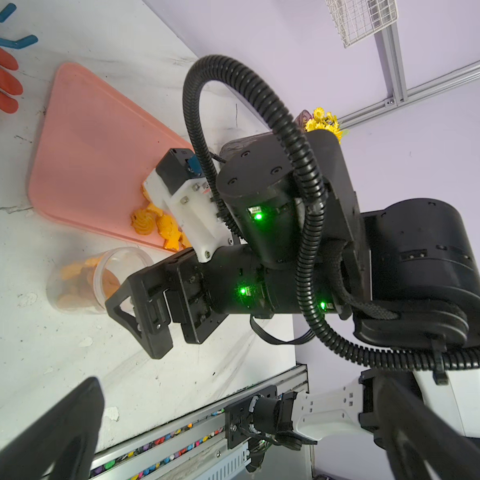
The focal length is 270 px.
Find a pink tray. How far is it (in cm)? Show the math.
Location: (103, 145)
Opposite edges: (90, 230), (127, 98)
Span in pixels = √((127 - 90)² + (230 - 98)²) = 137 px
Physical span ≈ 21.8 cm
Depth = focal length × physical span / span in pixels = 270 × 21.8 / 137 = 43.0 cm
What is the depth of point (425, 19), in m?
0.610
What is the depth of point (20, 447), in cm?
6.4
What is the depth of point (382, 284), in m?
0.168
